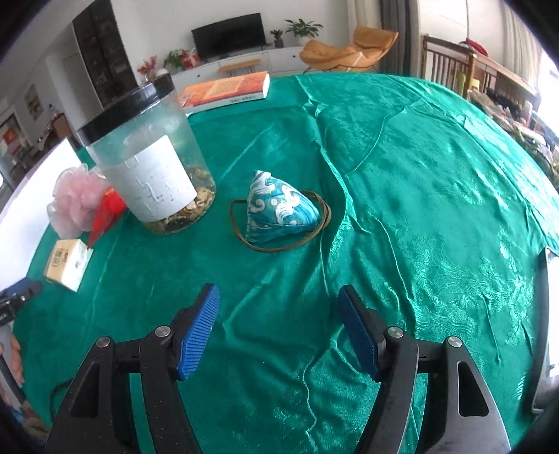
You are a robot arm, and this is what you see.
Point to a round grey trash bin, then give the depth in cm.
Not visible.
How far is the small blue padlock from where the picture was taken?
No small blue padlock visible.
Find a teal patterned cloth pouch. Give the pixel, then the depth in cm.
(281, 208), 13cm
